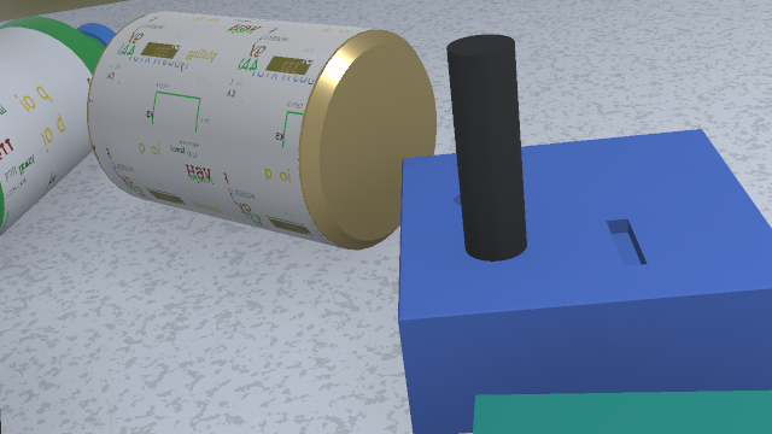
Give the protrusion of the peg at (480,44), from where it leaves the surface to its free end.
2.2 inches
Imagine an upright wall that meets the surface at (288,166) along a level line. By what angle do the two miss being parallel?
8 deg
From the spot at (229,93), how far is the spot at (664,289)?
6.1 inches
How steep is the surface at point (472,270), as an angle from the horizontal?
0 deg
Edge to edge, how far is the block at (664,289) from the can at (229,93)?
0.4 inches
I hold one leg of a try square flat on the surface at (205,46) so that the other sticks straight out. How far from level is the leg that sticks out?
66 deg
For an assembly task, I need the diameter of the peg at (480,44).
0.6 inches
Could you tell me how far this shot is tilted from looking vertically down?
63 deg
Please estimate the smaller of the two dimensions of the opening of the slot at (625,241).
0.2 inches
